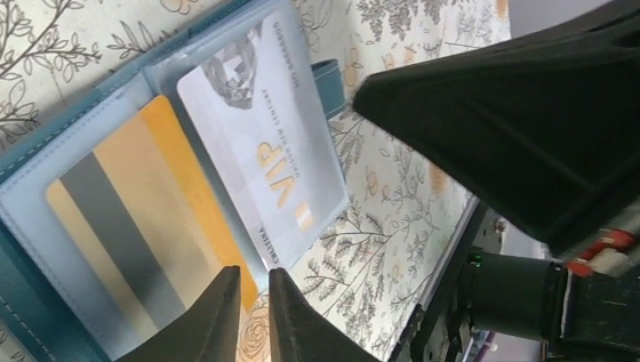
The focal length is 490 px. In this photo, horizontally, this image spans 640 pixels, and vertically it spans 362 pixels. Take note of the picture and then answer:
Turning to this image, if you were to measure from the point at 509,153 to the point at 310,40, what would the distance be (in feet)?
0.335

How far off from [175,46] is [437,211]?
0.265 meters

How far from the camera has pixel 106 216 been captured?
0.123 m

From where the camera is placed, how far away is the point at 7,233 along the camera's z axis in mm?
101

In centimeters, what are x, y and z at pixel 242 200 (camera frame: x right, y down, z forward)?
(-2.8, 0.7, 17.2)

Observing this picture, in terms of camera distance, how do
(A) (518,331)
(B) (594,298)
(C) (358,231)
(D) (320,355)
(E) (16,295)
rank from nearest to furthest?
(D) (320,355) < (E) (16,295) < (C) (358,231) < (B) (594,298) < (A) (518,331)

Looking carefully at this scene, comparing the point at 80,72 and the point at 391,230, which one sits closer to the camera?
the point at 80,72

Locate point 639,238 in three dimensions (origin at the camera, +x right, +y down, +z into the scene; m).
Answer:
(0.097, 0.018, 0.160)

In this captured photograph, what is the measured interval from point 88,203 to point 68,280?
0.78 inches

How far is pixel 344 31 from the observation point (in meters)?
0.253

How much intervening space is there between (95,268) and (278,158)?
0.083m

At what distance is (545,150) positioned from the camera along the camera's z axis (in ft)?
0.552

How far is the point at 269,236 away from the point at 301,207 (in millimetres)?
20

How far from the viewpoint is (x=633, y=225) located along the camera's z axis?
0.518ft

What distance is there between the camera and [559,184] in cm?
17.2

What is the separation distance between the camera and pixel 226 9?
0.580 feet

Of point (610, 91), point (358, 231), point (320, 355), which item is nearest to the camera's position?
point (320, 355)

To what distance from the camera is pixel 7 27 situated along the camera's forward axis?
114 millimetres

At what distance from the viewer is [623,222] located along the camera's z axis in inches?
6.21

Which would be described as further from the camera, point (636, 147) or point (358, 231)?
point (358, 231)

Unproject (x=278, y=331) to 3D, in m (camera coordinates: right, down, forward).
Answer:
(-0.008, 0.029, 0.093)

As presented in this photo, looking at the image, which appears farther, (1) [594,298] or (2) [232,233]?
(1) [594,298]

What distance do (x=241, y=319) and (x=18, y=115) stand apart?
111 millimetres
